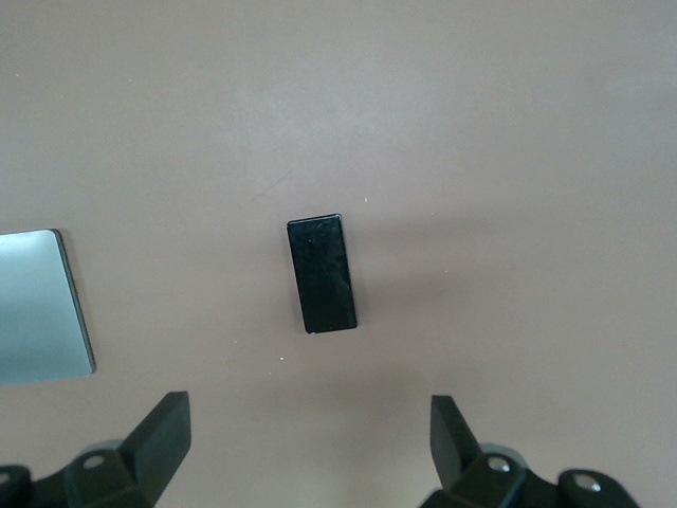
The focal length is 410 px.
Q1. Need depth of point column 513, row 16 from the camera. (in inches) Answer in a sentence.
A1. From the lens, point column 513, row 16 is about 19.1 in away.

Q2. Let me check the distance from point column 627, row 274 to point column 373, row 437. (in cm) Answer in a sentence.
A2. The actual distance between point column 627, row 274 and point column 373, row 437 is close to 42.1 cm.

